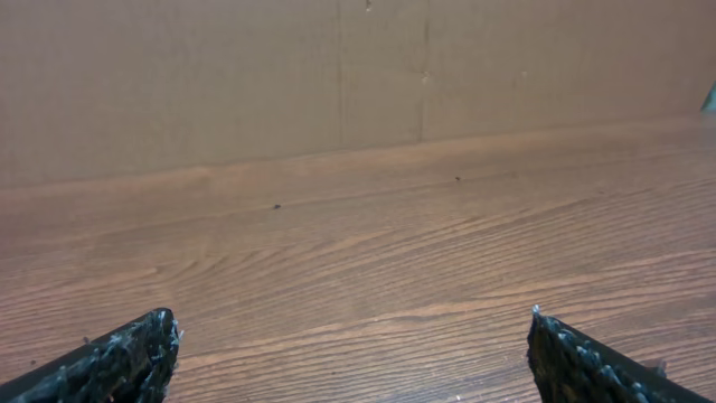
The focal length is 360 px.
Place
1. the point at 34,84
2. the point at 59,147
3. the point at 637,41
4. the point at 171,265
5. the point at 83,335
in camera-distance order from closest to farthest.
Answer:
the point at 83,335, the point at 171,265, the point at 34,84, the point at 59,147, the point at 637,41

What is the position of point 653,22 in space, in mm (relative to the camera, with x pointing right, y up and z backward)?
(556, 338, -679)

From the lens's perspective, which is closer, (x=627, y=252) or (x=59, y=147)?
(x=627, y=252)

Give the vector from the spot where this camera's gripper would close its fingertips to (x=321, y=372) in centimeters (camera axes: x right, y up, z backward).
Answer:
(-2.7, -9.2, -17.4)

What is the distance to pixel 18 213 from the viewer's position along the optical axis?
47.8 cm

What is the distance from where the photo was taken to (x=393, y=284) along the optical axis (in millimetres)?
348

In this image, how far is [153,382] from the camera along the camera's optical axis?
8.5 cm

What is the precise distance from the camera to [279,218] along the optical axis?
45.3cm

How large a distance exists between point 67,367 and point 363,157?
0.563 meters

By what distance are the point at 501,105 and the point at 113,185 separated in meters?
0.671

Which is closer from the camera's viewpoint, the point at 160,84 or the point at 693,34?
the point at 160,84

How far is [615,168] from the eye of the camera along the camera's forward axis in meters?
0.561

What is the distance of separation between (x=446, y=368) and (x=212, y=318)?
0.200 metres

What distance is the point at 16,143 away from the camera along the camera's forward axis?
1.699 ft

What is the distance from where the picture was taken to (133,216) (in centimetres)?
46.3

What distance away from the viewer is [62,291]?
1.139 ft

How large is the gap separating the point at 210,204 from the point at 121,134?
0.200 meters

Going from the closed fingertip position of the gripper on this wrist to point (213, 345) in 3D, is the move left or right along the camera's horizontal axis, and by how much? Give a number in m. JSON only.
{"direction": "left", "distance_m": 0.117}

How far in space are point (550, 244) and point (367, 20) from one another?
41.2 cm

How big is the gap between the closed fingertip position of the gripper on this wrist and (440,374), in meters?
0.203

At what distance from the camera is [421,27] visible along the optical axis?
57.9 centimetres

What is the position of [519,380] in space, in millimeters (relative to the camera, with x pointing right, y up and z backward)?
(116, -128, -260)

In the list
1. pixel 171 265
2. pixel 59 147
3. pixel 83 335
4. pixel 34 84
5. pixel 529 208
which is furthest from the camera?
pixel 59 147

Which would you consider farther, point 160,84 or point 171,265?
point 160,84

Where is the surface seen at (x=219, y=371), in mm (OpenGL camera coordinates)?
(-104, -126, -270)

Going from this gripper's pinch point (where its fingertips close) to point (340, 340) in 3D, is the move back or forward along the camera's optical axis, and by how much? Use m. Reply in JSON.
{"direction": "forward", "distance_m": 0.197}

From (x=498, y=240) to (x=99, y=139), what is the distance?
1.900ft
